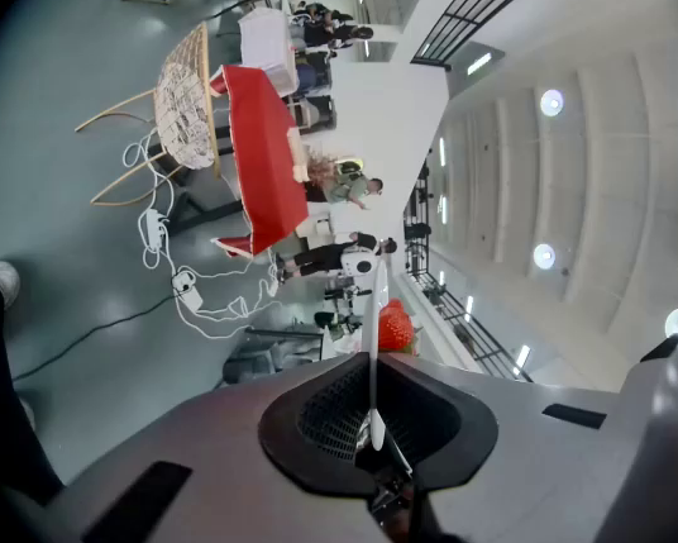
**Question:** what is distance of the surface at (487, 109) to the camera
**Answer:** ~3474 millimeters

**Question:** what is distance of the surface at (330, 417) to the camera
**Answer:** ~76 millimeters

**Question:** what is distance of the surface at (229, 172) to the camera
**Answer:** ~1387 millimeters

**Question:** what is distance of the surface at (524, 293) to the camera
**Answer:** ~3832 millimeters

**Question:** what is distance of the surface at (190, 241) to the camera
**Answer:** ~1065 millimeters

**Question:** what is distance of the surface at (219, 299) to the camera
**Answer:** ~1311 millimeters

